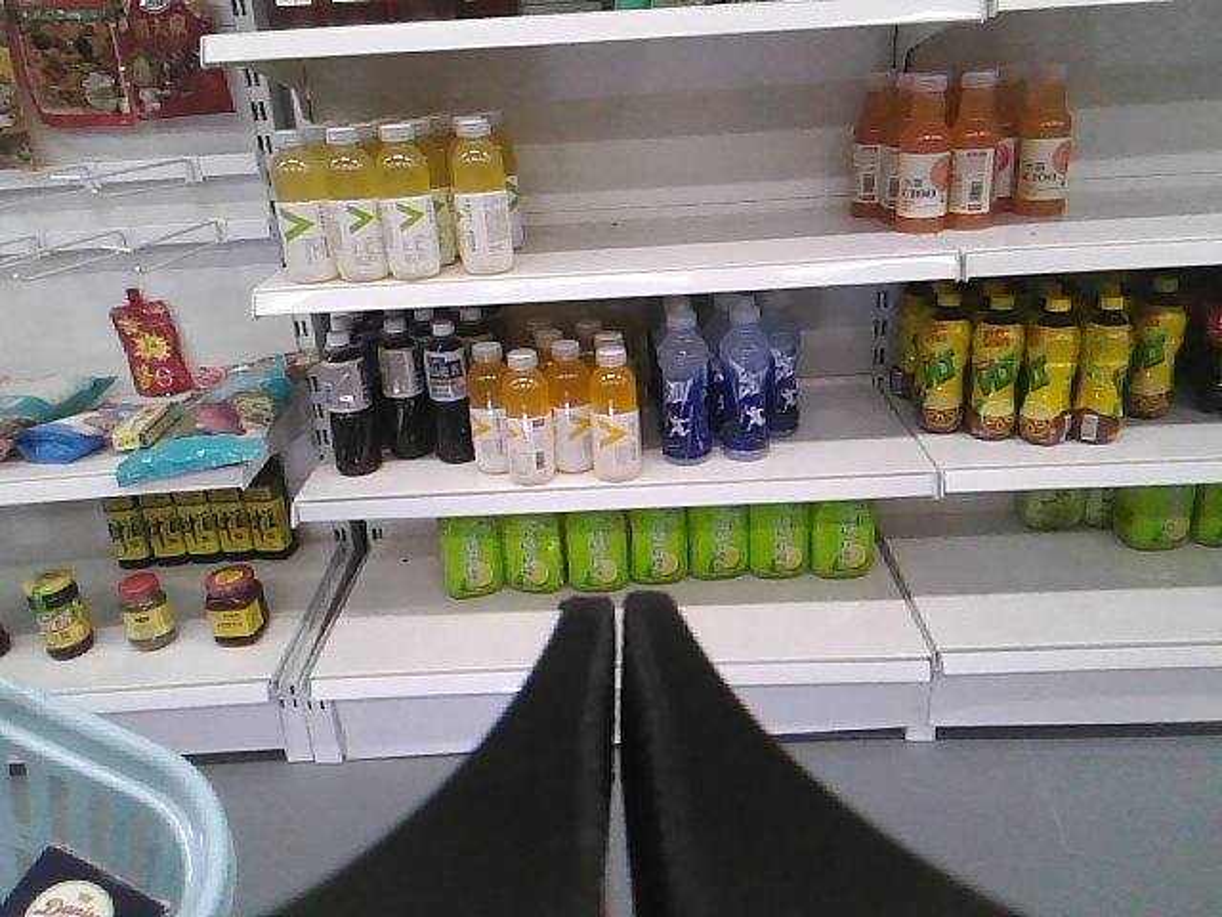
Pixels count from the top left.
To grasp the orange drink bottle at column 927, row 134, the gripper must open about 6.3 centimeters.
